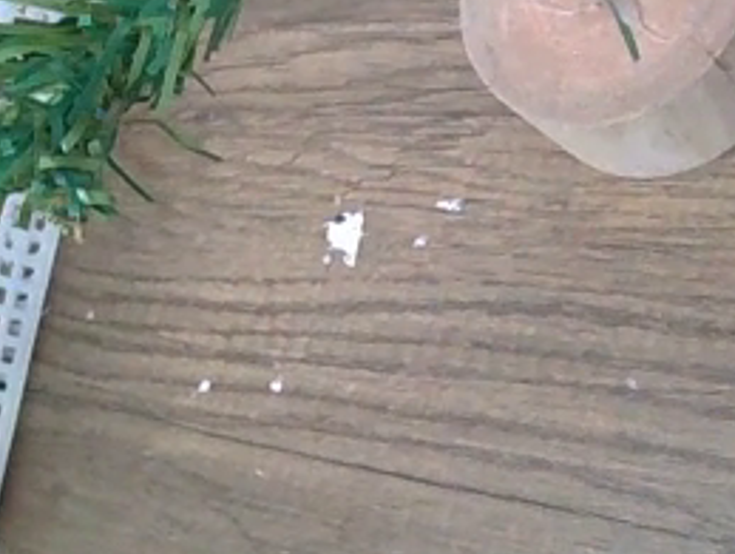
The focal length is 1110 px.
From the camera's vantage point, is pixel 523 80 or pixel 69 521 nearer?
pixel 523 80

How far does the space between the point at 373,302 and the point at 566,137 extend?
10.1 cm

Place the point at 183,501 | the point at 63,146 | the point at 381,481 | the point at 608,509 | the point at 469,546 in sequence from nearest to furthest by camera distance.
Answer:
the point at 63,146 → the point at 608,509 → the point at 469,546 → the point at 381,481 → the point at 183,501

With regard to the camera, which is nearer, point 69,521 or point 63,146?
point 63,146

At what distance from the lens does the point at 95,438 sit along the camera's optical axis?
453mm

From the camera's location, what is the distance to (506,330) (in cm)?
36.2

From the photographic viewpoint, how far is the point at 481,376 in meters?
0.364

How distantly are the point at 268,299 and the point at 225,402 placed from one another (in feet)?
0.131

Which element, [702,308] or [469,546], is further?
[469,546]

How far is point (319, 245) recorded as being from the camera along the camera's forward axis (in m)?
0.413

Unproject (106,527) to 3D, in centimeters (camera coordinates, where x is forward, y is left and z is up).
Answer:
(44.0, 9.5, -9.2)

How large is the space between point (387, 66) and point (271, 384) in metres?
0.123

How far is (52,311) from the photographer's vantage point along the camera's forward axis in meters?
0.482

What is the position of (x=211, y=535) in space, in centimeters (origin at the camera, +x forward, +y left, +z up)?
(41.2, 5.3, -9.1)

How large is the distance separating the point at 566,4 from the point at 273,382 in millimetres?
175

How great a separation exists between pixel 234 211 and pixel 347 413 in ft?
0.321

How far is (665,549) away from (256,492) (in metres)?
0.151

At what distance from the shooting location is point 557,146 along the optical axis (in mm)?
366

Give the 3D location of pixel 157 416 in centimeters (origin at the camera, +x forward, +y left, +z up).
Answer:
(43.8, 7.6, -5.1)

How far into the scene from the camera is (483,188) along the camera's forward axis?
37.9 centimetres

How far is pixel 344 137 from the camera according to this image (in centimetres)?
41.7

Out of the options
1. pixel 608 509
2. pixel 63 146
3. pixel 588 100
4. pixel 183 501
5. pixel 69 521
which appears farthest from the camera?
pixel 69 521

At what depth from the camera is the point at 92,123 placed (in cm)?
18.5
